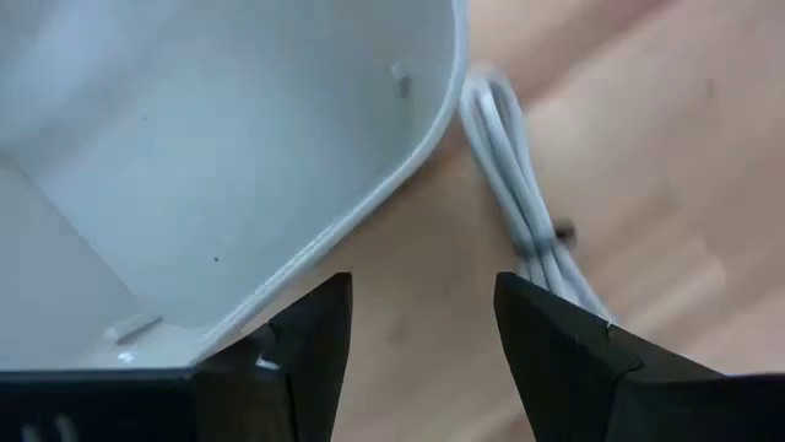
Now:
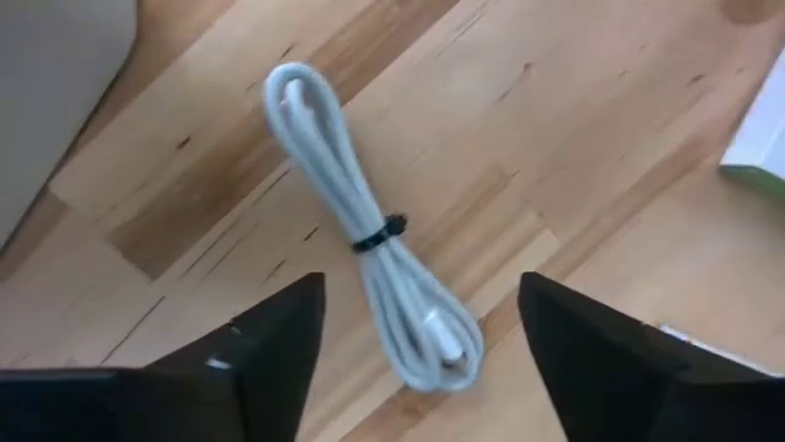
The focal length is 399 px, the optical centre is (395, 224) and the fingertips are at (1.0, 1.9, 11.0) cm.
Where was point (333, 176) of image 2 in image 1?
[511, 168]
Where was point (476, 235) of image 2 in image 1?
[639, 252]
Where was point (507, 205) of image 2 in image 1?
[671, 227]
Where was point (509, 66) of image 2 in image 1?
[689, 82]
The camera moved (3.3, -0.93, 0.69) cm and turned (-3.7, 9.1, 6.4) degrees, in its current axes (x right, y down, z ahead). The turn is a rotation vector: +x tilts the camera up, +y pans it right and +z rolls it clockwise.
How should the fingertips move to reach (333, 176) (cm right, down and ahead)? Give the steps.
Match in image 1: (511, 168)
Lens distortion: small
Without the rotation = (511, 168) rotated by (3.7, -9.1, -6.4) degrees = (438, 135)
Parallax in x = 438 - 333 = 105 px
Pixels from centre = 438 - 395 = 43 px
Depth = (focal length * move right - pixels from centre * move ahead) / parallax = (399 * 3.3 - 43 * 0.69) / 105 = (1316.7 - 29.67) / 105 = 1287.03 / 105 = 12.3 cm
Right of the camera = (x - centre x) * depth / focal length = (333 - 395) * 12.3 / 399 = -1.9 cm
Down from the camera = (y - centre y) * depth / focal length = (176 - 224) * 12.3 / 399 = -1.5 cm
From the fingertips = (right, down, depth) - fingertips = (-1.9, -1.5, 12.3) - (1.0, 1.9, 11.0) = (-2.9, -3.4, 1.3) cm
If I closed now, would that point be between the fingertips? no
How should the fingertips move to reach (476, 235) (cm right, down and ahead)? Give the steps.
Match in image 1: (639, 252)
Lens distortion: small
Without the rotation = (639, 252) rotated by (3.7, -9.1, -6.4) degrees = (559, 203)
Parallax in x = 559 - 476 = 83 px
Pixels from centre = 559 - 395 = 164 px
Depth = (focal length * move right - pixels from centre * move ahead) / parallax = (399 * 3.3 - 164 * 0.69) / 83 = (1316.7 - 113.16) / 83 = 1203.54 / 83 = 14.5 cm
Right of the camera = (x - centre x) * depth / focal length = (476 - 395) * 14.5 / 399 = 2.9 cm
Down from the camera = (y - centre y) * depth / focal length = (235 - 224) * 14.5 / 399 = 0.4 cm
From the fingertips = (right, down, depth) - fingertips = (2.9, 0.4, 14.5) - (1.0, 1.9, 11.0) = (1.9, -1.5, 3.5) cm
If I closed now, would that point be between the fingertips? no
